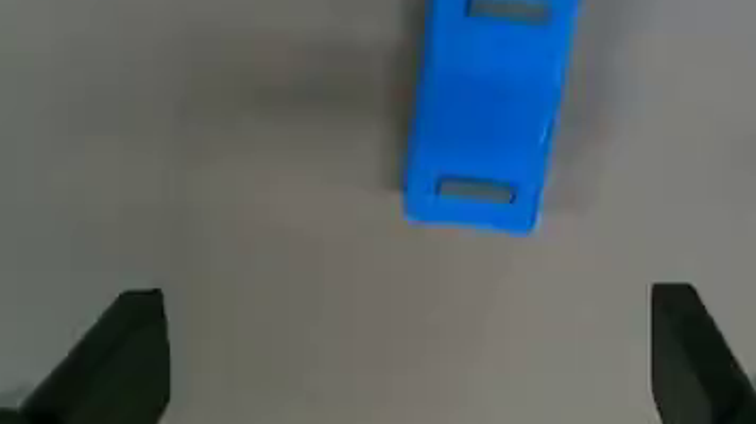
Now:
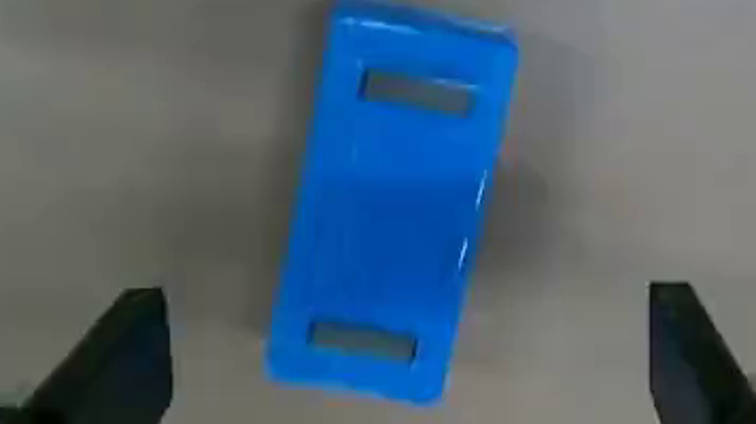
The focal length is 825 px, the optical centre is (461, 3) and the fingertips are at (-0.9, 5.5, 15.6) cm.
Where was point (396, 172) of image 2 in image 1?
[493, 70]
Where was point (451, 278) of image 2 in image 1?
[537, 145]
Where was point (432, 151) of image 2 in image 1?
[519, 54]
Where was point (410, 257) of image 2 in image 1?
[507, 130]
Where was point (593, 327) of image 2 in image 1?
[654, 175]
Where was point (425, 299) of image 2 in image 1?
[519, 161]
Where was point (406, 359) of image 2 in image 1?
[507, 202]
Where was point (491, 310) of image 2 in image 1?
[567, 165]
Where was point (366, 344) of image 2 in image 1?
[477, 192]
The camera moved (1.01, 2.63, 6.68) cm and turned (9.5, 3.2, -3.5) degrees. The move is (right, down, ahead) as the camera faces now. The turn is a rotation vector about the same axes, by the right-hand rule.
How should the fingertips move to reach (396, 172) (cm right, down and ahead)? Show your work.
Match in image 1: (493, 70)
Lens distortion: small
With the camera's turn undone = (493, 70) rotated by (-9.5, -3.2, 3.5) degrees = (439, 211)
Parallax in x = 439 - 396 = 43 px
Pixels from centre = 439 - 461 = -22 px
Depth = (focal length * move right - pixels from centre * move ahead) / parallax = (825 * 1.01 - (-22) * 6.68) / 43 = (833.25 - (-146.96)) / 43 = 980.21 / 43 = 22.8 cm
Right of the camera = (x - centre x) * depth / focal length = (396 - 461) * 22.8 / 825 = -1.8 cm
Down from the camera = (y - centre y) * depth / focal length = (172 - 3) * 22.8 / 825 = 4.7 cm
Offset = (right, down, depth) - fingertips = (-1.8, 4.7, 22.8) - (-0.9, 5.5, 15.6) = (-0.9, -0.8, 7.2) cm
Between the fingers? no
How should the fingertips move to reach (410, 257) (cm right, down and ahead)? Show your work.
Match in image 1: (507, 130)
Lens distortion: small
With the camera's turn undone = (507, 130) rotated by (-9.5, -3.2, 3.5) degrees = (449, 276)
Parallax in x = 449 - 410 = 39 px
Pixels from centre = 449 - 461 = -12 px
Depth = (focal length * move right - pixels from centre * move ahead) / parallax = (825 * 1.01 - (-12) * 6.68) / 39 = (833.25 - (-80.16)) / 39 = 913.41 / 39 = 23.4 cm
Right of the camera = (x - centre x) * depth / focal length = (410 - 461) * 23.4 / 825 = -1.4 cm
Down from the camera = (y - centre y) * depth / focal length = (257 - 3) * 23.4 / 825 = 7.2 cm
Offset = (right, down, depth) - fingertips = (-1.4, 7.2, 23.4) - (-0.9, 5.5, 15.6) = (-0.5, 1.7, 7.8) cm
Between the fingers? no
